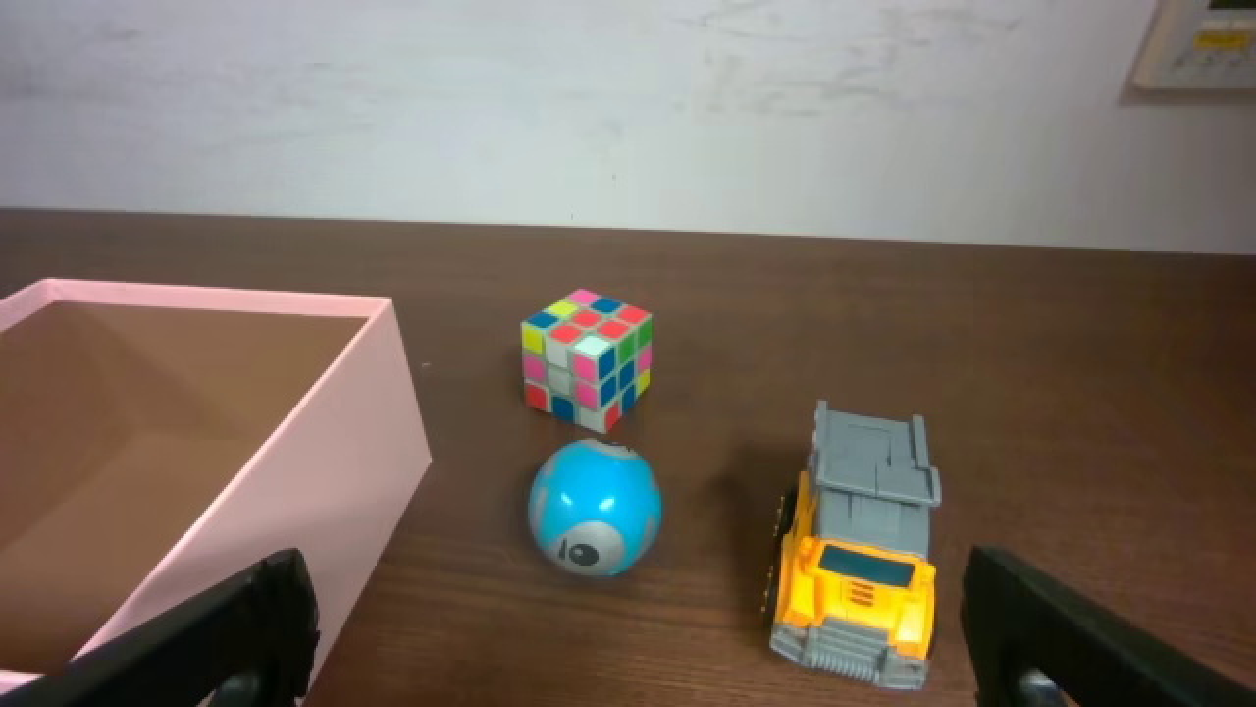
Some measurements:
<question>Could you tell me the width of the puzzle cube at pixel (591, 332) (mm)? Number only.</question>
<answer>81</answer>
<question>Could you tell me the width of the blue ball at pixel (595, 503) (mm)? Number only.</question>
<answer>56</answer>
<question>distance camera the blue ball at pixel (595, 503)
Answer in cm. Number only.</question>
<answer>25.9</answer>
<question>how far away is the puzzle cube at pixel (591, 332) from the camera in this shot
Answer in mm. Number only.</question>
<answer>356</answer>
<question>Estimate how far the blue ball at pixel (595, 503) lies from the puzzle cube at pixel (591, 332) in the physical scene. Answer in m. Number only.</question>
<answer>0.121</answer>
